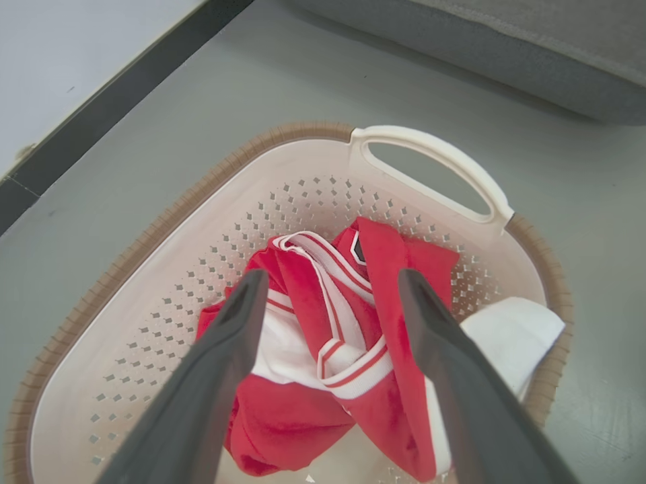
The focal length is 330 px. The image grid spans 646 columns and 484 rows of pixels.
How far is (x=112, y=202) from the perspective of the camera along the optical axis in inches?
15.55

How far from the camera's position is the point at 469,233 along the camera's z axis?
0.652 ft

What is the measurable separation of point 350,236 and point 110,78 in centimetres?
37.9

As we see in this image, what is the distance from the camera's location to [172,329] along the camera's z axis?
0.266 metres

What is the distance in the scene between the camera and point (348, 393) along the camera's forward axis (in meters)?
0.188

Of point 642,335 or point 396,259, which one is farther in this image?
point 642,335

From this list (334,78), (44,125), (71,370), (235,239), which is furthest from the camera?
(334,78)

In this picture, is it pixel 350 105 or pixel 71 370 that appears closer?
pixel 71 370

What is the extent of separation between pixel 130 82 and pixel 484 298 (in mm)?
479

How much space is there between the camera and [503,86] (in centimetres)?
43.4

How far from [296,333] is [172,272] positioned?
0.098m

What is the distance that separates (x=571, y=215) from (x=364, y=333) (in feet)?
1.023

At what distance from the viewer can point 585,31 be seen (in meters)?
0.237

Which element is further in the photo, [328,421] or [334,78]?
[334,78]

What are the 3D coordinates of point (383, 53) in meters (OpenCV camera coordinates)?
(0.088, -0.277, 0.466)

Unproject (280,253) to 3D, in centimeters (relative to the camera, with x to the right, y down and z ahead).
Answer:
(-3.0, 0.8, 24.1)

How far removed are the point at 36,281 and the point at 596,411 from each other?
581 millimetres

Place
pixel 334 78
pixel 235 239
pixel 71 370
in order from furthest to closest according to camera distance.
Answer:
pixel 334 78, pixel 235 239, pixel 71 370

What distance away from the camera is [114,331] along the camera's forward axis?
21.9 cm

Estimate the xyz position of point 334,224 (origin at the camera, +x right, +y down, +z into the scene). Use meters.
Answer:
(0.010, -0.015, 0.288)

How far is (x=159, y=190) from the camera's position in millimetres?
397

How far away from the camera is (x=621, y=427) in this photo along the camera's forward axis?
27.1 cm

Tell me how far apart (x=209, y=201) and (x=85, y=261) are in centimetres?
23.7
